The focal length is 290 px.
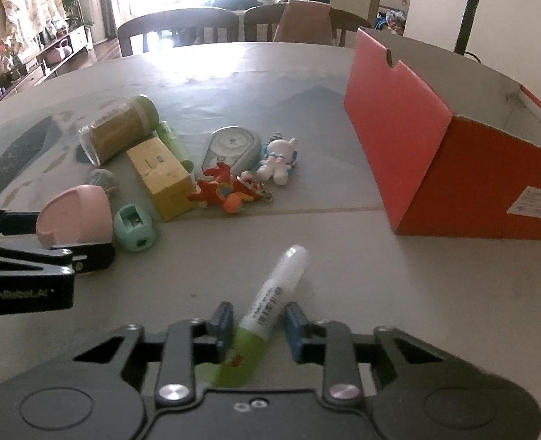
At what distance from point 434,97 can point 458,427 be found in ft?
0.555

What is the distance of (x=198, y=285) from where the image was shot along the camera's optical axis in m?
0.176

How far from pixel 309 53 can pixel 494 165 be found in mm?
430

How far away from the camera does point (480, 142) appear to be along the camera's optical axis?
0.133 m

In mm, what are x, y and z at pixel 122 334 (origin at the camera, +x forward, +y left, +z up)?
(75, 45, -34)

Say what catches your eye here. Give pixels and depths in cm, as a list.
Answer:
- red toy (227,189): 20.4 cm
- white figure keychain (277,163): 23.1 cm
- open red cardboard box (448,143): 13.9 cm

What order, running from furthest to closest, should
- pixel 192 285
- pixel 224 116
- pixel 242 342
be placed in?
1. pixel 224 116
2. pixel 192 285
3. pixel 242 342

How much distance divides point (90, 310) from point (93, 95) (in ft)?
1.205

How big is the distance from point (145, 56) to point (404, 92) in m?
0.500

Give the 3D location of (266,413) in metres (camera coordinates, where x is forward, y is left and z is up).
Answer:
(0.048, 0.001, -0.038)

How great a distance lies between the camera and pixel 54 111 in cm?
34.4

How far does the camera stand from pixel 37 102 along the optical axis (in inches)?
15.02

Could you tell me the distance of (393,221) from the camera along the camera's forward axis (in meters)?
0.208

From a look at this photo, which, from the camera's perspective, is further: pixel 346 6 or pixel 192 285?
pixel 346 6

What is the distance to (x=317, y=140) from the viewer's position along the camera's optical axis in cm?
28.3

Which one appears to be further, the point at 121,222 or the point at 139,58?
the point at 139,58

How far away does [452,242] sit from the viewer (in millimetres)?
208

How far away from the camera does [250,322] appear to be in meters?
0.129
